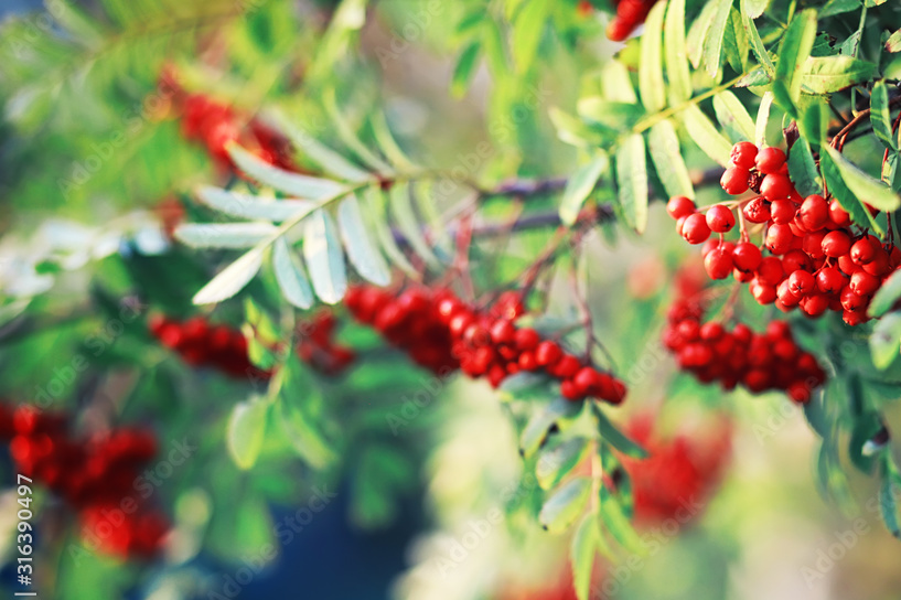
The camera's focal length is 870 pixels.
<question>How much length does the drooping berry bunch near (475, 338) have in inches?</question>
<answer>~3.9 inches.</answer>
<question>I'd like to know the distance between the drooping berry bunch near (475, 338) and the green leaf near (282, 177). Measure in inches.</question>
<answer>~3.4 inches.</answer>
